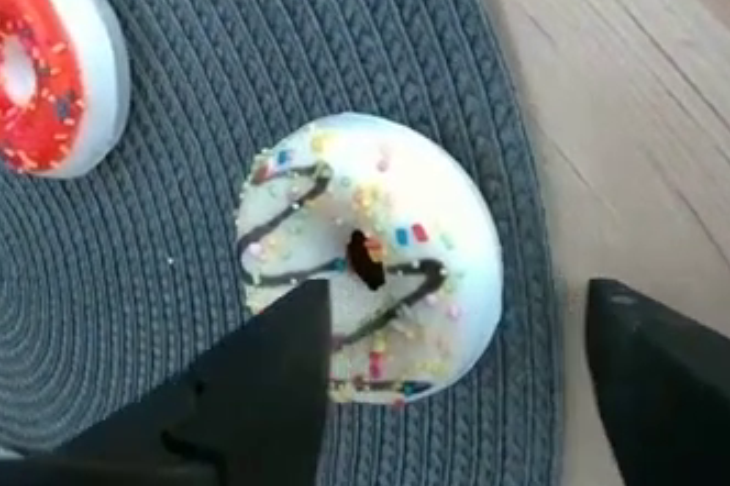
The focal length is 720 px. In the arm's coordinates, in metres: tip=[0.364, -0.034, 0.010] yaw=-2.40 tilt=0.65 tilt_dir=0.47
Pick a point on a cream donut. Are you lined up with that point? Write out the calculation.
Cream donut: at (370, 253)
Where the gripper would land, going straight down: (473, 309)
Error right in the picture: about -0.012 m
Error up in the picture: about 0.009 m
Picture right, in the arm's axes = (cos(yaw), sin(yaw)) = (cos(-2.40), sin(-2.40)) = (-0.737, -0.675)
Picture up, in the arm's axes = (-sin(yaw), cos(yaw)) = (0.675, -0.737)
Move = error right * picture right + error up * picture up = -0.012 * (-0.737, -0.675) + 0.009 * (0.675, -0.737) = (0.015, 0.001) m
New position = tip + move = (0.364, -0.034) + (0.015, 0.001) = (0.379, -0.033) m
Length of the move = sqrt(0.015^2 + 0.001^2) = 0.015 m
Lined up (within 0.02 m)? 0.015 < 0.02, so yes
